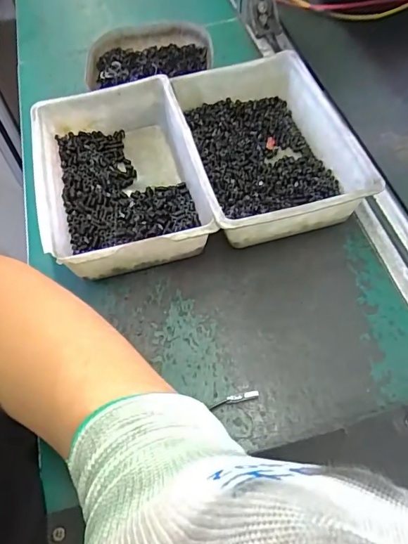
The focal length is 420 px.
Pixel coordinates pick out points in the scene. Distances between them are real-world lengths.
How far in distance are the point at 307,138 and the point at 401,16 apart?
0.220 m

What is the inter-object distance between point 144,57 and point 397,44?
0.321 meters

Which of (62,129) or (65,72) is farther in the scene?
(65,72)

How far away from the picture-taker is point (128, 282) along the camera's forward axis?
0.373 m

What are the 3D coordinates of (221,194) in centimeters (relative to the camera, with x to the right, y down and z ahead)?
(1.6, -7.1, 38.8)

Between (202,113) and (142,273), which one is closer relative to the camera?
(142,273)

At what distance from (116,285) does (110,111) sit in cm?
19.4

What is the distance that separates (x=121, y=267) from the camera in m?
0.359

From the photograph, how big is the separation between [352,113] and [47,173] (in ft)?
1.592

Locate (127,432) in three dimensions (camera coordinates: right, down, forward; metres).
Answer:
(-0.026, 0.056, 0.147)

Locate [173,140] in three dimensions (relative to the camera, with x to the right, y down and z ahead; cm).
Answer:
(-3.0, -13.0, 42.1)

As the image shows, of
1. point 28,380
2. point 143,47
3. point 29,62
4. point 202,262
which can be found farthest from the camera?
point 29,62

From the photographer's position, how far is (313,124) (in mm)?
429

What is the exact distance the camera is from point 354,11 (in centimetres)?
49.1

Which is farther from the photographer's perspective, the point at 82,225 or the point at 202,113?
the point at 202,113

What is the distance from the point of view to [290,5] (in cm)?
52.3

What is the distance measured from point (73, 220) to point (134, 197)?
0.059 meters

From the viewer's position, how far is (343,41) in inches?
20.95

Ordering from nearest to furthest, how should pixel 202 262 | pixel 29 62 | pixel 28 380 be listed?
pixel 28 380
pixel 202 262
pixel 29 62

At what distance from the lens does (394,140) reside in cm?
43.5

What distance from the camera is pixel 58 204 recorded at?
37.9 cm

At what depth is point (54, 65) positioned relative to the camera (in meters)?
0.592

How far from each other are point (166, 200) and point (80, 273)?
10.4 cm
